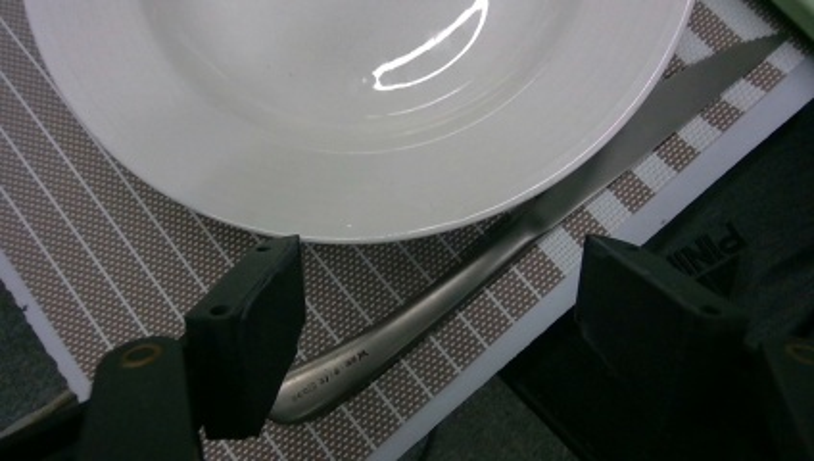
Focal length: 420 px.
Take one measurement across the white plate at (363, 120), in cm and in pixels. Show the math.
Physical size ≈ 15.9 cm
Edge pixels: (81, 121), (624, 121)
Size in the image = 624 - 81 = 543 px
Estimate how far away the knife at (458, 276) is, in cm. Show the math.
Physical size ≈ 22.7 cm
Edge pixels: (276, 419), (766, 36)
Size in the image = sqrt((766 - 276)^2 + (419 - 36)^2) = 622 px
Depth = focal length * physical size / size in the image = 420 * 22.7 / 622 = 15.3 cm
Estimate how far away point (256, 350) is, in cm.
7.2
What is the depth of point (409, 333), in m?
0.144
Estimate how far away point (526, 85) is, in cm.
13.5
